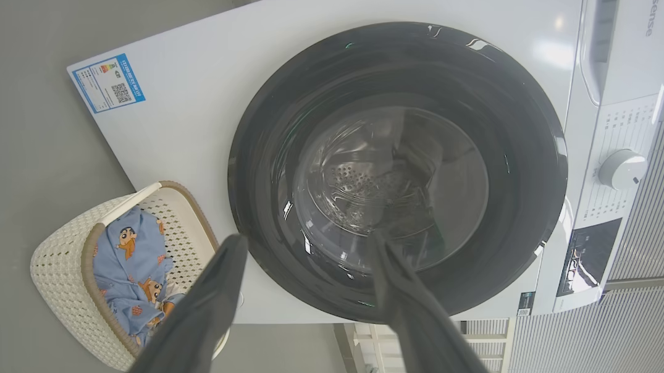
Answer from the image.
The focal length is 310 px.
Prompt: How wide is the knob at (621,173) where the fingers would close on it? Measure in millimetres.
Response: Maybe 53 millimetres.

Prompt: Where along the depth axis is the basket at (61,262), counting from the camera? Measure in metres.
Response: It's roughly 0.356 metres from the lens.

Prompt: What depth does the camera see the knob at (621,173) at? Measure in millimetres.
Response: Maybe 390 millimetres.

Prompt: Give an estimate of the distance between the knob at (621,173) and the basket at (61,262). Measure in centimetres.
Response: That's roughly 71.2 centimetres.

